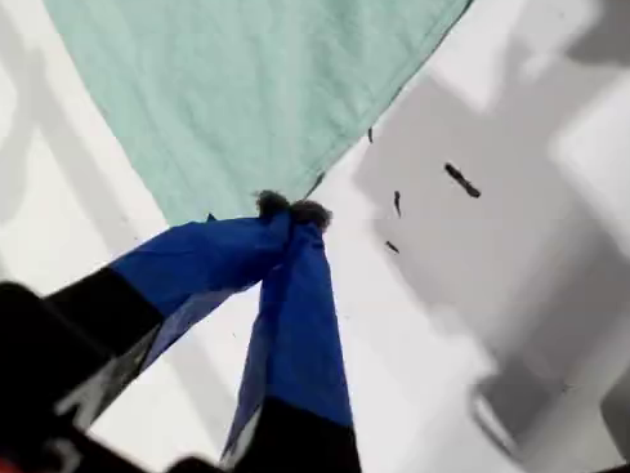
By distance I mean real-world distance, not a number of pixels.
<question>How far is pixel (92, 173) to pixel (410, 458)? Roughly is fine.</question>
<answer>approximately 22 centimetres</answer>
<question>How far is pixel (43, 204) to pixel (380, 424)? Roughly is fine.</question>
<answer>approximately 24 centimetres</answer>
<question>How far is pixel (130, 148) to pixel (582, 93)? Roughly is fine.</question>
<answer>approximately 21 centimetres</answer>
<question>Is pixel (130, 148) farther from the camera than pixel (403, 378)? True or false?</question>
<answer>true</answer>
